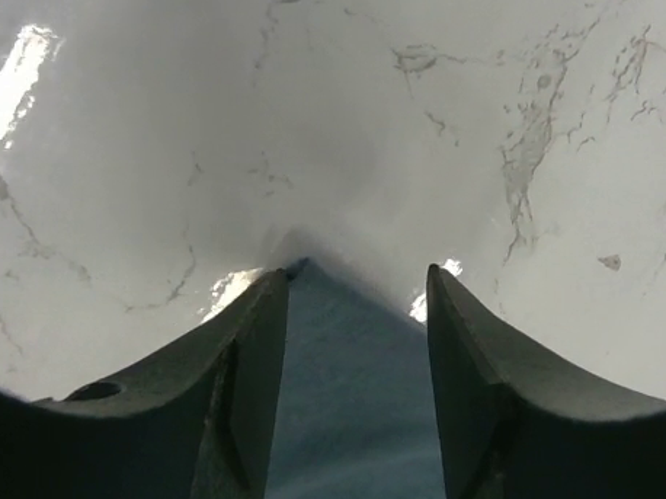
### Could you estimate how far the spot at pixel [650, 381] is from the camera (centimeters)? A rough figure will do. Digits only.
24

### Which one is less deep in the scene, the spot at pixel [447, 41] or the spot at pixel [210, 438]?
spot at pixel [210, 438]

### In terms of depth, which comes first from the camera: the spot at pixel [547, 367] or the spot at pixel [170, 493]?
spot at pixel [170, 493]

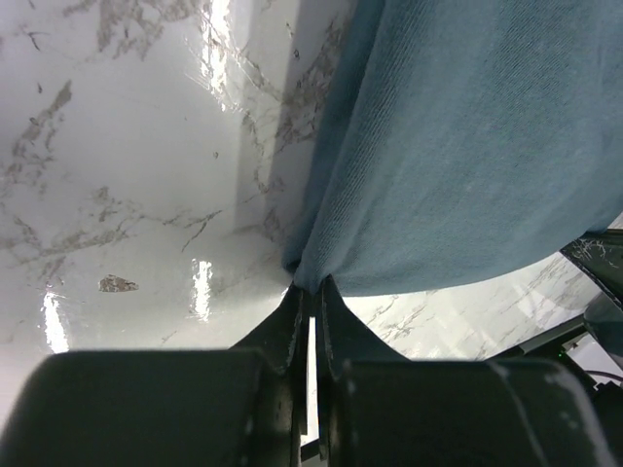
### Could you estimate how far the spot at pixel [337, 164] is from the camera (centimeters)? A rough figure will do. Digits only.
12

### In terms of depth, which comes first from the camera: the spot at pixel [390, 84] or the spot at pixel [391, 247]?
spot at pixel [390, 84]

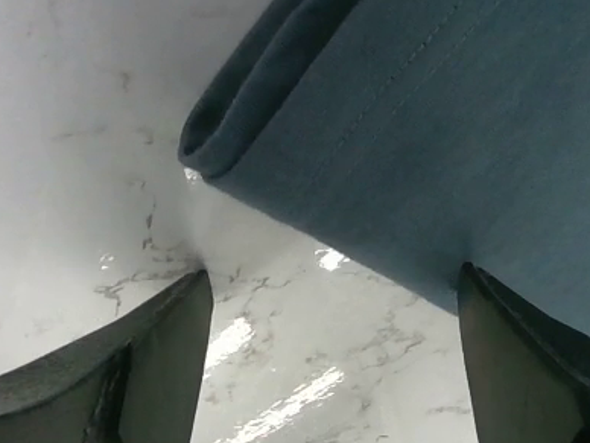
### Could you estimate how far the spot at pixel [517, 181] is from the camera (centimeters)? A rough figure will do. Digits only.
14

### In terms of depth, which comes first from the camera: the spot at pixel [8, 308] or the spot at pixel [421, 346]?
spot at pixel [8, 308]

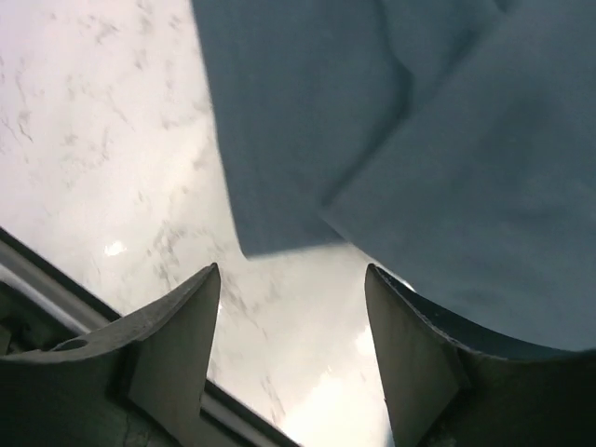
### Could you estimate how far the spot at pixel [32, 285] is from the camera (centimeters)? A rough figure will do. Digits only.
29

### In terms of depth, which comes first from the camera: the spot at pixel [232, 402] or the spot at pixel [252, 159]?
spot at pixel [252, 159]

